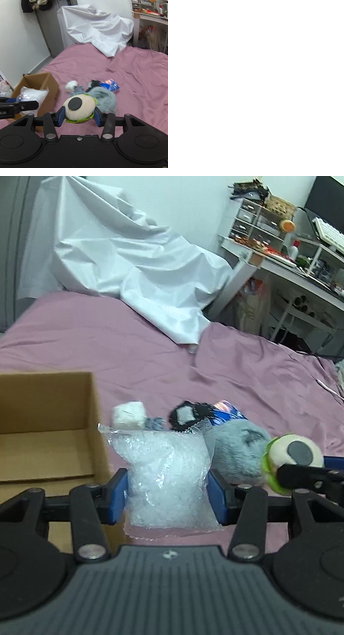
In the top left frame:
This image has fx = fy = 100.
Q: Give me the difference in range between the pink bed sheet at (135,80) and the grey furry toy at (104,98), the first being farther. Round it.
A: roughly 10 cm
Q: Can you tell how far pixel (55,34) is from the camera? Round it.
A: roughly 134 cm
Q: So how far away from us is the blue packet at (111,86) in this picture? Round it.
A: roughly 32 cm
